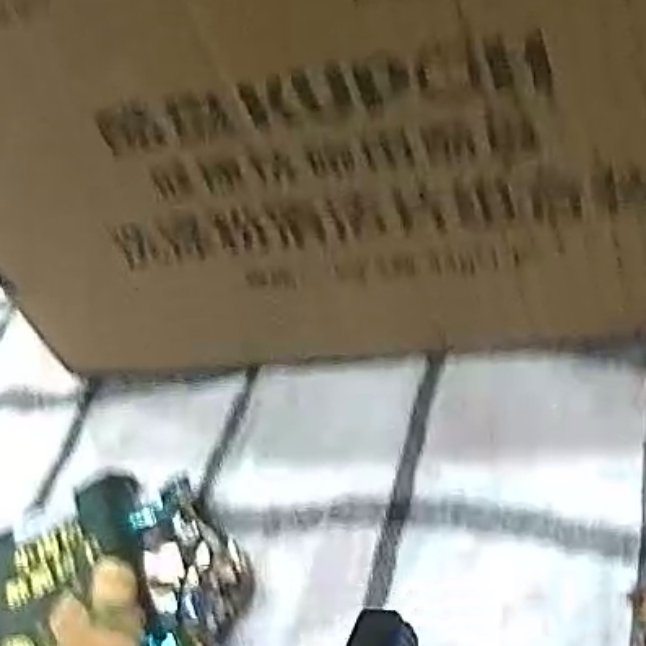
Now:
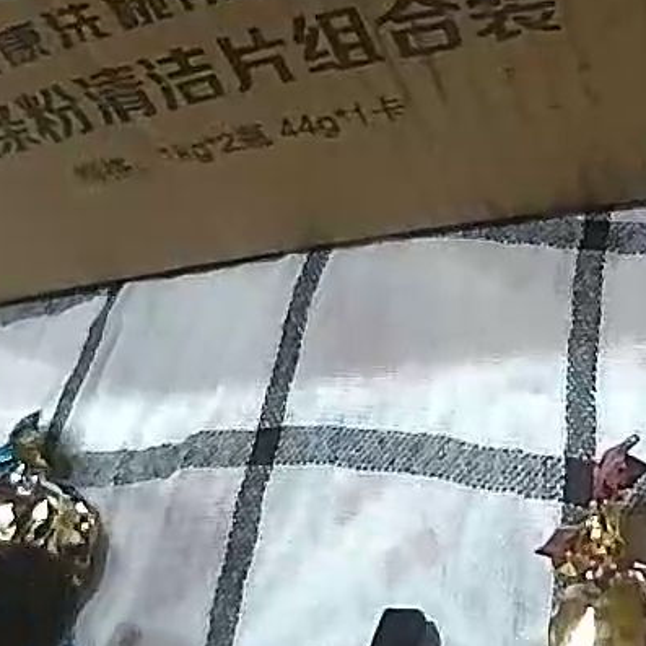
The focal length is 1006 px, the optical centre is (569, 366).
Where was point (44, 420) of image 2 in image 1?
[195, 478]
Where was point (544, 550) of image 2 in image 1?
[626, 600]
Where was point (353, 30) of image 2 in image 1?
[501, 198]
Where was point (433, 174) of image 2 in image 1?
[543, 307]
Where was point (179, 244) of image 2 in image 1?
[319, 341]
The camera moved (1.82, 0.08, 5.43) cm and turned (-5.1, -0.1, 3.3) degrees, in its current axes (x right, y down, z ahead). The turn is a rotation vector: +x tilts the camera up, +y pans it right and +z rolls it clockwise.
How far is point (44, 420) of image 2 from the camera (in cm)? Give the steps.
In image 1: (195, 478)
Lens distortion: too large to triangulate
Depth ~ 20.0 cm
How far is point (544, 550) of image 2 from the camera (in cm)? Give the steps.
In image 1: (626, 600)
Lens distortion: small
Without the rotation = (626, 600) rotated by (5.1, 0.1, -3.3) degrees = (637, 504)
Disparity in x = 637 - 544 = 93 px
Pixels from centre = 637 - 569 = 68 px
Depth = (focal length * move right - pixels from centre * move ahead) / disparity = (1006 * 1.82 - 68 * 5.43) / 93 = (1830.92 - 369.24) / 93 = 1461.68 / 93 = 15.7 cm
